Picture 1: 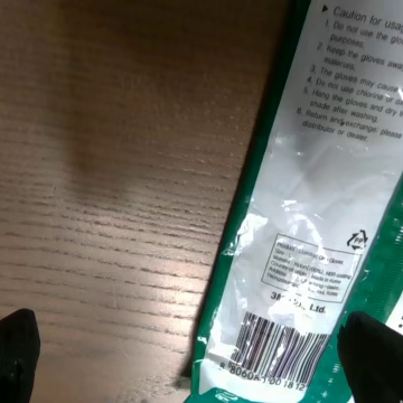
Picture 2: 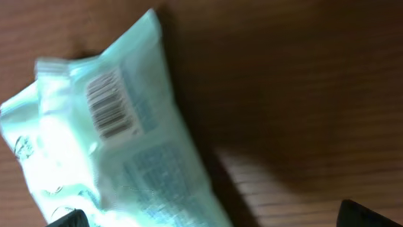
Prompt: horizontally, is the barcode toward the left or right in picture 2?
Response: Left

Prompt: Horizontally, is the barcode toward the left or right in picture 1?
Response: Right

